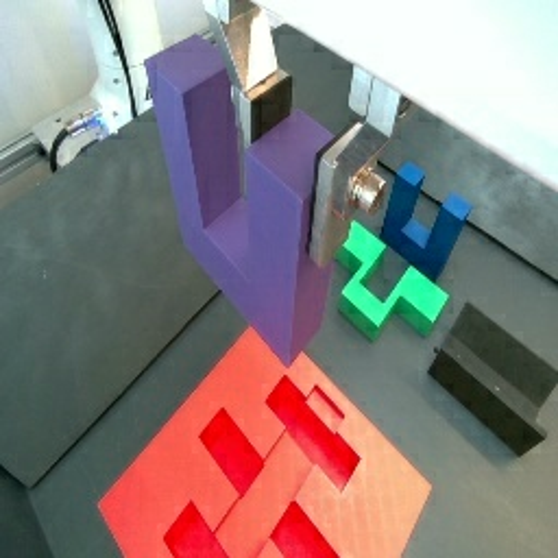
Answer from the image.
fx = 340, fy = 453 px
Query: Need depth of point (101,20) from the camera. (in inches) Answer in a sentence.
Result: Looking through the camera, point (101,20) is about 18.7 inches away.
Query: What's the z-distance of point (458,469) from the camera (inches)? Answer in a sentence.
Result: Point (458,469) sits 15.2 inches from the camera.
Query: i need the depth for point (321,75)
(in inches) Answer in a sentence.
Result: Seen from the camera, point (321,75) lies at a depth of 23.9 inches.
Query: what depth is point (70,456) at
(in inches) Answer in a sentence.
Result: Seen from the camera, point (70,456) lies at a depth of 15.6 inches.
